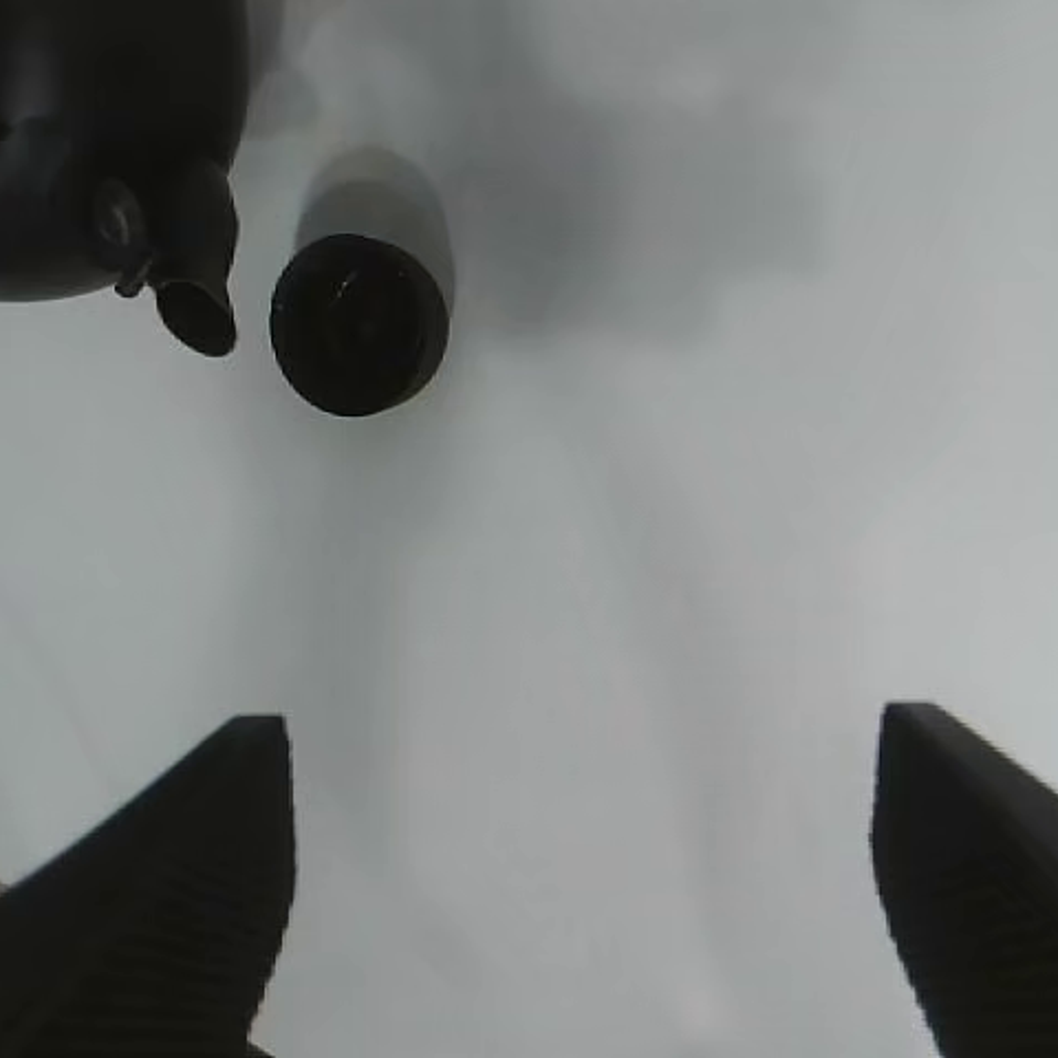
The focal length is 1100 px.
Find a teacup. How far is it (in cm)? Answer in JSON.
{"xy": [362, 327], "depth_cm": 32.4}
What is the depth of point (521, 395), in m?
0.33
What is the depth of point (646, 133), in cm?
30.6
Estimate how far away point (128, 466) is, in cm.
37.0
